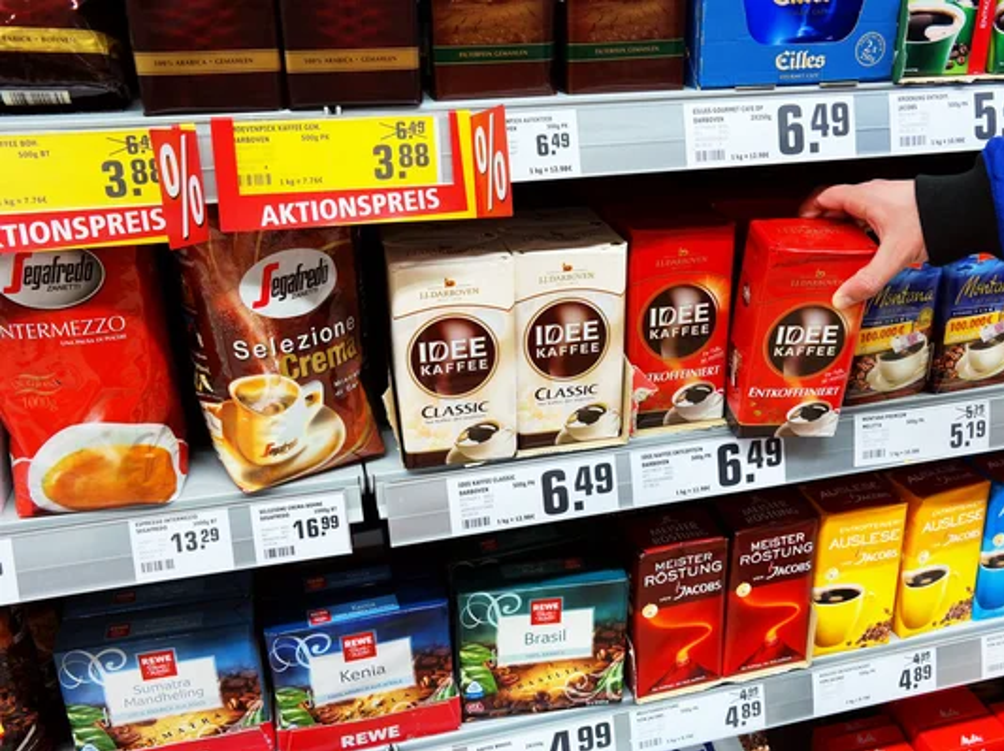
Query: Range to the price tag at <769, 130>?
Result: About 1.083 meters from the camera.
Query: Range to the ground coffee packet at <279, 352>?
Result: About 1.076 meters from the camera.
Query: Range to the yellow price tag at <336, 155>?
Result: About 0.996 meters from the camera.
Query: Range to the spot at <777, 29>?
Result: About 1.082 meters from the camera.
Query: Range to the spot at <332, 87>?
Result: About 1.009 meters from the camera.
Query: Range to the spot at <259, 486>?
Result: About 1.097 meters from the camera.
